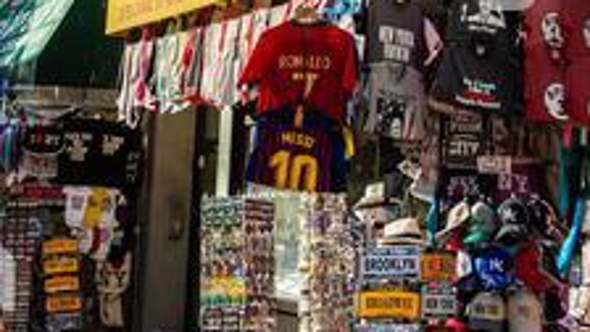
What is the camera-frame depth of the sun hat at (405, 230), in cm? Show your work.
Opposite edges: (381, 235), (423, 232)
Real size parallel to the image plane ≈ 22.7 cm
Size in the image = sqrt((423 - 381)^2 + (235 - 232)^2) = 42 px
Focal length ≈ 1380 px
Distance = focal length * real size / size in the image = 1380 * 22.7 / 42 = 745.9 cm
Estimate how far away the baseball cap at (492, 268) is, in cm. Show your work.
Opposite edges: (492, 245), (492, 291)
Real size parallel to the image plane ≈ 25.0 cm
Size in the image = 291 - 245 = 46 px
Distance = focal length * real size / size in the image = 1380 * 25.0 / 46 = 750.0 cm
